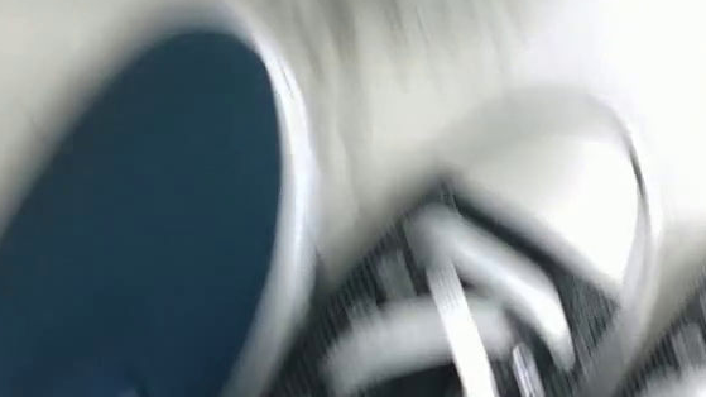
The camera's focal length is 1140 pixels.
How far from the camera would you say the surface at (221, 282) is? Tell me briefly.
It's about 35.7 cm away.
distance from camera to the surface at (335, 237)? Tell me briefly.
Somewhere near 39.9 cm.
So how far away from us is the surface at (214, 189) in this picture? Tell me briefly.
It's roughly 37.0 cm from the lens.
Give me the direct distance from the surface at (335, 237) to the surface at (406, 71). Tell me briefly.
Roughly 7.0 cm.
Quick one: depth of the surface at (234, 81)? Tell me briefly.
Maybe 38.7 cm.
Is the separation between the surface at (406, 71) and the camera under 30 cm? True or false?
false
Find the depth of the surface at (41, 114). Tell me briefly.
Roughly 42.5 cm.
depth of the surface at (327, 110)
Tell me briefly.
Roughly 42.1 cm.
